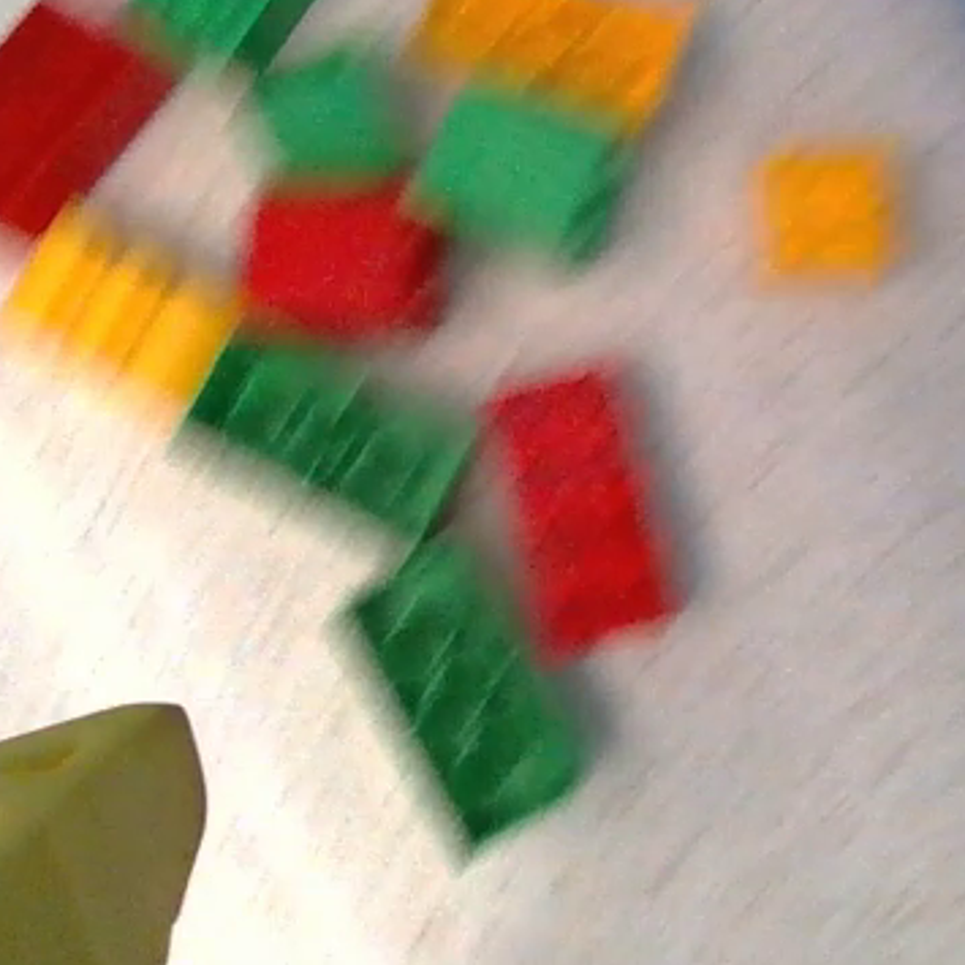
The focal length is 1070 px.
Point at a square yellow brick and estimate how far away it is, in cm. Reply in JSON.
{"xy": [833, 194], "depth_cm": 25.9}
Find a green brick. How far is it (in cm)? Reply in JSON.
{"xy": [493, 732], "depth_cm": 24.1}
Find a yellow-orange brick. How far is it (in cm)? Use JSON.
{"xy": [517, 17], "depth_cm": 26.5}
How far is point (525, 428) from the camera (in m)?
0.25
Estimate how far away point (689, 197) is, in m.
0.28
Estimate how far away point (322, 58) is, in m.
0.28
